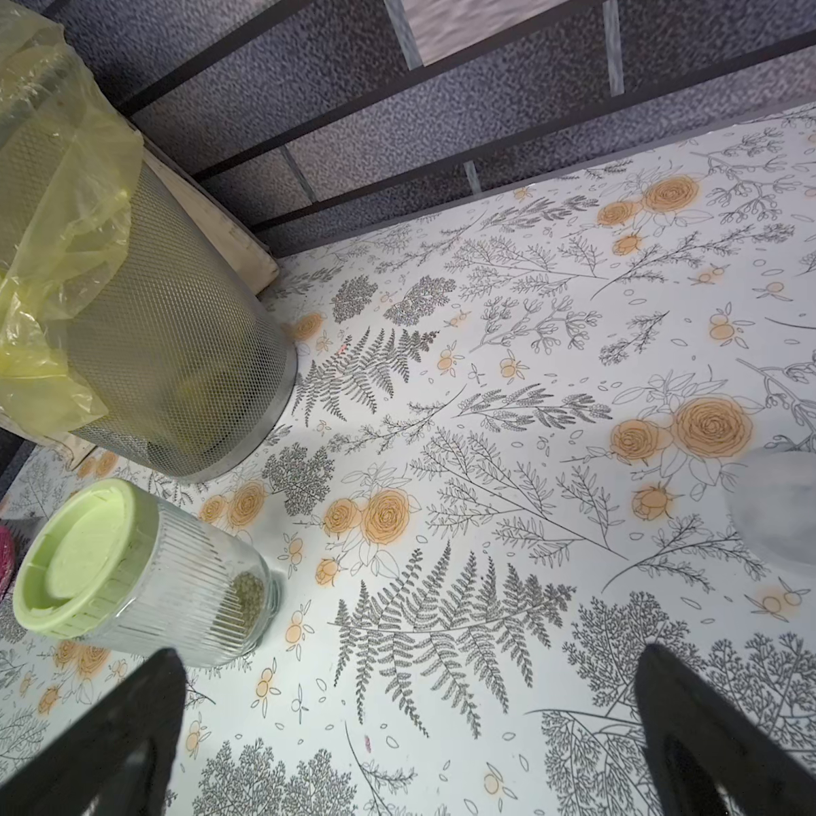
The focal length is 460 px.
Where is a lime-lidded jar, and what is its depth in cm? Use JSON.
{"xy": [132, 579], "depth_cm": 23.6}
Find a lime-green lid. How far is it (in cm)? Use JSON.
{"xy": [91, 551], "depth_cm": 25.1}
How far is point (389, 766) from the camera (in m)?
0.256
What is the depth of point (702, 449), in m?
0.268
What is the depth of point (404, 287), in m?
0.469
